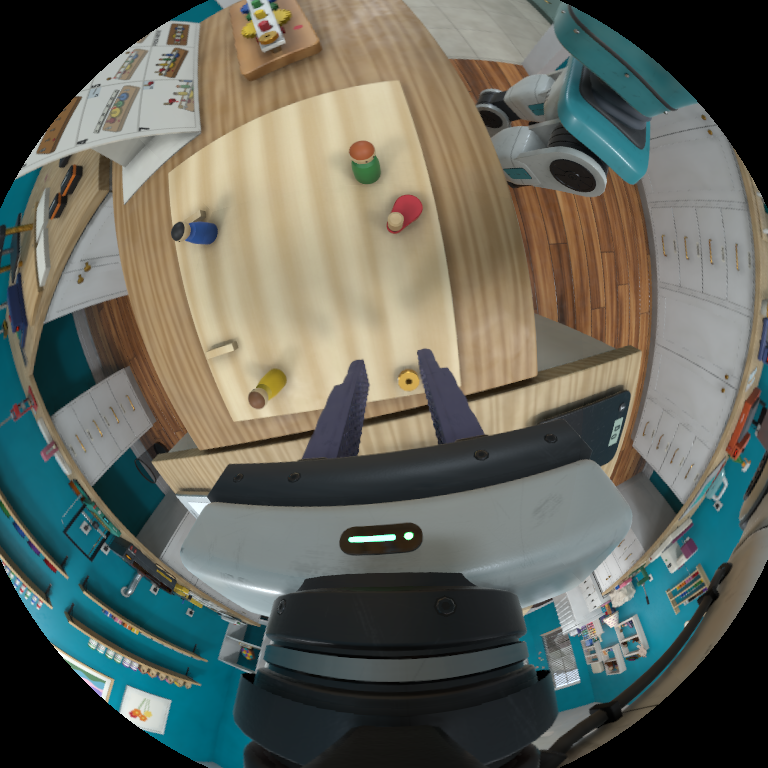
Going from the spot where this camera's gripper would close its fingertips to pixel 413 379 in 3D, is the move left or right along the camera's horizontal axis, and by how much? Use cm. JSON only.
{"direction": "right", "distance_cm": 2.6}

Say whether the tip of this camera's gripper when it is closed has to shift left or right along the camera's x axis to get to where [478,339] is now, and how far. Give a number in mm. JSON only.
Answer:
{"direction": "right", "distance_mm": 105}

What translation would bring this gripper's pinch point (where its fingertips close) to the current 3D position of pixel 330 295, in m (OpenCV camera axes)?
(-0.065, -0.083, 0.052)

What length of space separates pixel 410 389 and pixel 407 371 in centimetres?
2.2

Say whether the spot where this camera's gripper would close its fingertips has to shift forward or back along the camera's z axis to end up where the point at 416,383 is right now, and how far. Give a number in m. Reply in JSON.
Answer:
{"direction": "forward", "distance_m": 0.080}

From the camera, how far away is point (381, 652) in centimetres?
2.3

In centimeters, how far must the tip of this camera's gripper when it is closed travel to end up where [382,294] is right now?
9.7

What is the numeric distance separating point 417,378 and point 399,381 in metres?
0.021

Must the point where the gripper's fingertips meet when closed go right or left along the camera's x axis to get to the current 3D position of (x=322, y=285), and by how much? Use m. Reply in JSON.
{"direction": "left", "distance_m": 0.074}

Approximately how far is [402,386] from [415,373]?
2.1 cm

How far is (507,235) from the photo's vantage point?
230 mm

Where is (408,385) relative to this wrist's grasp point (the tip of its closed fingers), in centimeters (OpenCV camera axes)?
(2.1, 1.5, 8.1)

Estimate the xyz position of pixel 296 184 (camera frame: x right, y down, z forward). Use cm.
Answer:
(-9.5, -21.6, 20.5)

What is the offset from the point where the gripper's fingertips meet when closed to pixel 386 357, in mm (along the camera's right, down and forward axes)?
(-4, -17, 81)

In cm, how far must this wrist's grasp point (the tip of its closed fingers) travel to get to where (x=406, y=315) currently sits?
8.7

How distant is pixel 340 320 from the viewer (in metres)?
0.272

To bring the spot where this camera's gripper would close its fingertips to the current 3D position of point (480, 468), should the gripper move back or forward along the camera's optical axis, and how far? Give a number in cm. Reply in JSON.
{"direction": "back", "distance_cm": 14.3}

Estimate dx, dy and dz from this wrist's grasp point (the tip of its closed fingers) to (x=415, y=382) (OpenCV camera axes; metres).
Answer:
(0.029, 0.012, 0.079)

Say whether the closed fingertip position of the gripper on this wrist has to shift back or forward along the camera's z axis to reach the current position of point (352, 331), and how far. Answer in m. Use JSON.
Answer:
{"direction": "forward", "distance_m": 0.069}

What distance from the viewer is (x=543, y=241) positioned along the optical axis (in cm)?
92.0
